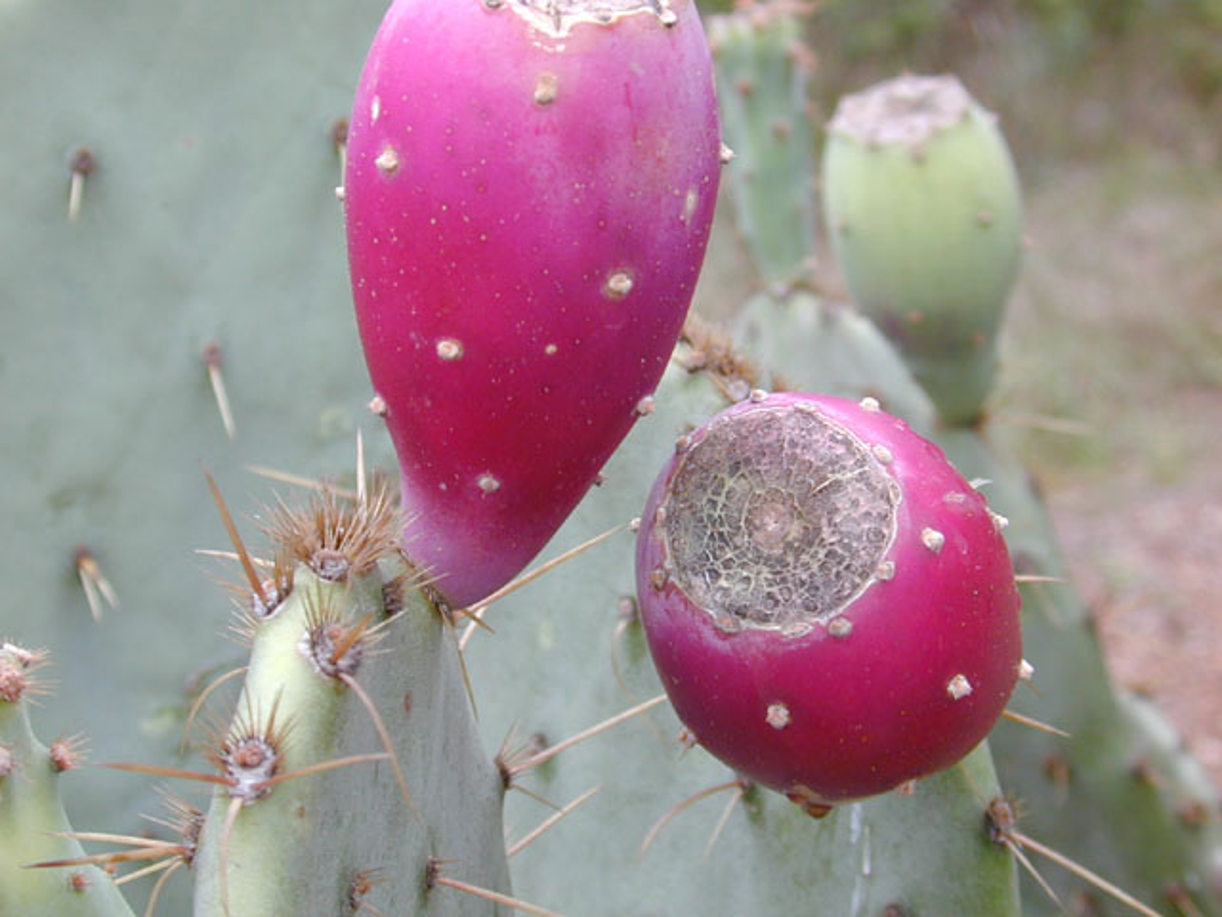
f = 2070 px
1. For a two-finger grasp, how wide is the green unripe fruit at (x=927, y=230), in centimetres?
Roughly 4 cm.
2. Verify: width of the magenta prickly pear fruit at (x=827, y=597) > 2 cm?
Yes.
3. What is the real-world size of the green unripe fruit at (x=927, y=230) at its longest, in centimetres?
Roughly 7 cm.
